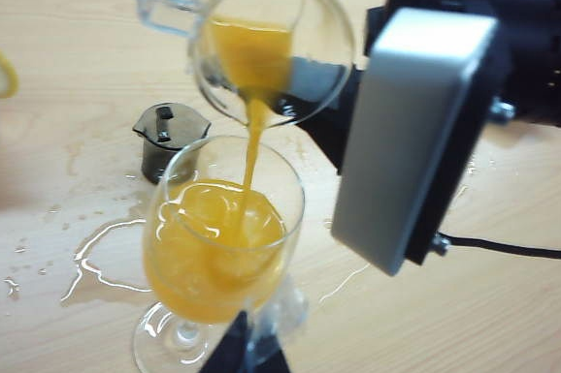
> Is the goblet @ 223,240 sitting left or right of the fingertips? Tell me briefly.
Left, no doubt.
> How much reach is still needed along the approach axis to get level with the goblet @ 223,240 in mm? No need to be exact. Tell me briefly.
I'd say 110 millimeters.
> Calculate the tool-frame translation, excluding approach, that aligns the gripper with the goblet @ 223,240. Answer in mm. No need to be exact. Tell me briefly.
You'd move 28 millimeters to the left and 69 millimeters down.
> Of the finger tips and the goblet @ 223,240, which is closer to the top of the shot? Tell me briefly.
The goblet @ 223,240 is closer to the top edge than the finger tips.
